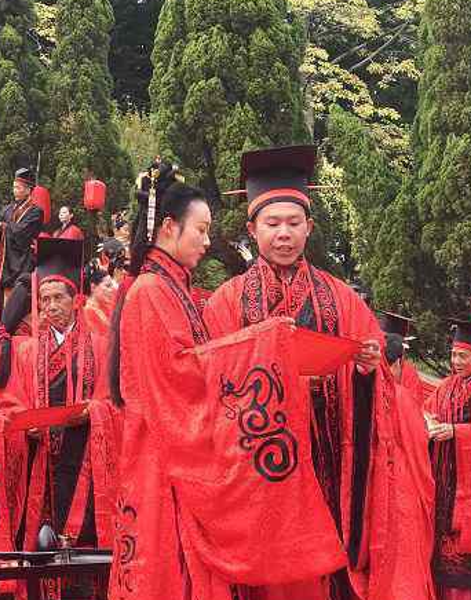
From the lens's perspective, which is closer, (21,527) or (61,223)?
(21,527)

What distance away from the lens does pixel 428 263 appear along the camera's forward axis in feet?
60.9

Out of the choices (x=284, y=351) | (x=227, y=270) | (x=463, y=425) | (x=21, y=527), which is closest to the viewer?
(x=284, y=351)

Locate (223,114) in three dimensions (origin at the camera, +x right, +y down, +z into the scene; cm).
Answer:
(-15, -234, 1988)

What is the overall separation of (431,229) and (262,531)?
13.3 metres

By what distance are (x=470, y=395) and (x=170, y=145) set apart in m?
9.72

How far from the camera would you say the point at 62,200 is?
21763 millimetres

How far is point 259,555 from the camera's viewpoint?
510 cm

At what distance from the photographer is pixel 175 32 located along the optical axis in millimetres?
20693

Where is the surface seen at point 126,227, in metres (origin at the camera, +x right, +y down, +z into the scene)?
(-0.91, -0.60, 13.04)

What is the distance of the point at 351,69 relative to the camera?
25.2m

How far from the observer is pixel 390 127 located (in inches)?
972

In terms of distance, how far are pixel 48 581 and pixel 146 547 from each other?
314 cm

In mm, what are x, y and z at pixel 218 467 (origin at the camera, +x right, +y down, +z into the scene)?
(-56, 547, 5144)

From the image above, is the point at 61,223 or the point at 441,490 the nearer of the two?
the point at 441,490

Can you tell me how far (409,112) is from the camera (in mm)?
26775

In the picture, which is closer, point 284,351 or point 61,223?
point 284,351

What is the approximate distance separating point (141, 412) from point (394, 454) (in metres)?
1.18

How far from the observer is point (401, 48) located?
26044mm

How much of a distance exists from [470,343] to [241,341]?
6.08 meters

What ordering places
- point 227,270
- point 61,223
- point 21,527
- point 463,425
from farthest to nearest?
point 227,270
point 61,223
point 463,425
point 21,527

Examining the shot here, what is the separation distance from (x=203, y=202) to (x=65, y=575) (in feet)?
6.05

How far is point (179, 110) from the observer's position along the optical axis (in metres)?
20.3
